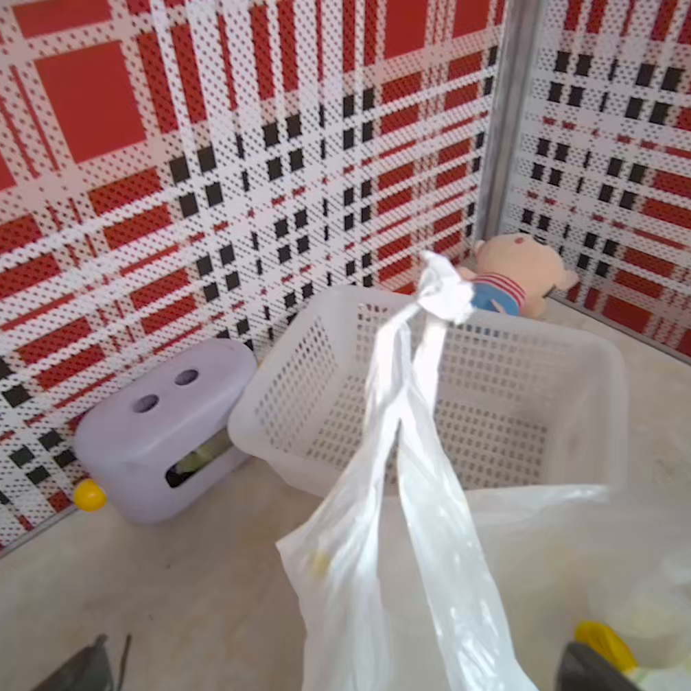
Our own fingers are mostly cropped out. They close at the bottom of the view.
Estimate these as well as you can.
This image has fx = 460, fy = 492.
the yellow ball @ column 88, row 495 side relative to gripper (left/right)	Left
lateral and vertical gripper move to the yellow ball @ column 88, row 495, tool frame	0.24m left, 0.19m down
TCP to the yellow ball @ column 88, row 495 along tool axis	0.31m
